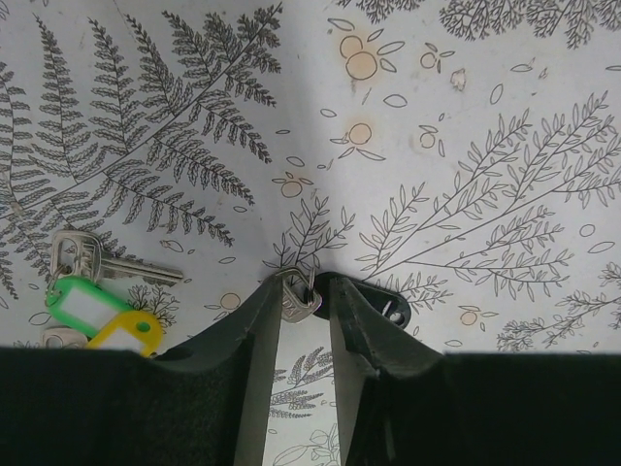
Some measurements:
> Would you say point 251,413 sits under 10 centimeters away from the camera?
Yes.
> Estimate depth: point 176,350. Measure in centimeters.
Around 7.6 centimeters.
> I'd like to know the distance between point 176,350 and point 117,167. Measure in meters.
Around 0.097 meters.
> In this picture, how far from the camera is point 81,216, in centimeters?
Around 15.0 centimeters.
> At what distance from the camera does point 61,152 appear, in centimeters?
Around 14.2 centimeters.
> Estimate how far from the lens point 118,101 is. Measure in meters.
Around 0.137 meters.
